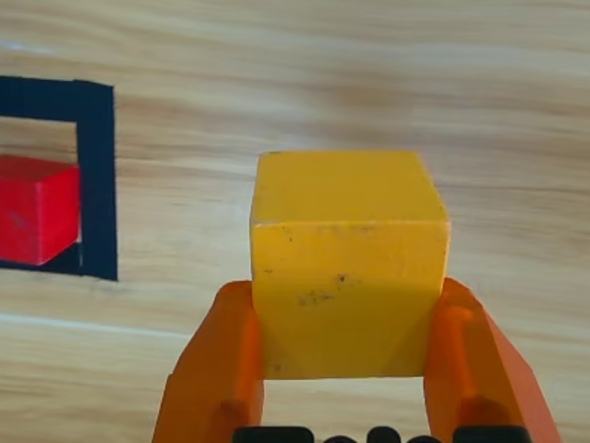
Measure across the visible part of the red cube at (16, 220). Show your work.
True span: about 5.3 cm
Edges: (16, 156), (16, 263)
Span in the image = 263 - 156 = 107 px
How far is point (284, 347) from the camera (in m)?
0.134
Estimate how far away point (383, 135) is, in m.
0.281
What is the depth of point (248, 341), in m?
0.118
